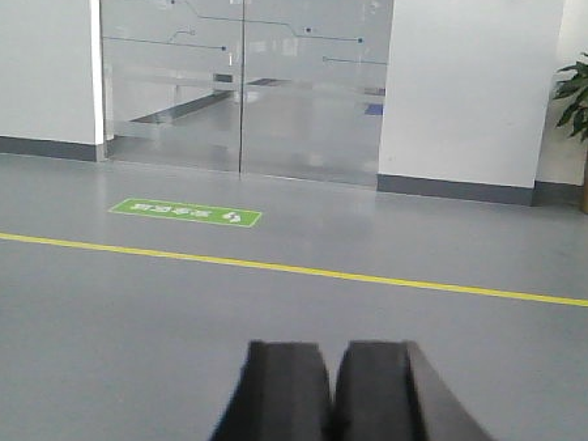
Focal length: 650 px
Work out how far the point at (175,275) is from the camera's viewpoint. Answer in centimeters.
It's 251 cm away.
Work out how far the point at (204,305) is from the camera's viewpoint. Answer in centimeters.
It's 227 cm away.
Work out how far the point at (75,170) is from the camera's viewpoint. Answer in centimeters.
It's 394 cm away.
Work out how far the point at (349,233) is from the camera's viewpoint. Answer in centimeters.
It's 309 cm away.
Work out how far the point at (499,30) is from the camera's viewpoint. Answer in centimeters.
It's 353 cm away.
Work out how far the point at (58,432) is from the camera's viewpoint. Answer in centimeters.
It's 158 cm away.
Judging from the image, how far is the point at (75,170) from the point at (175,275), in centimeters?
approx 174 cm
Depth to the point at (116,407), please. Answer in centimeters.
Approximately 168 cm.
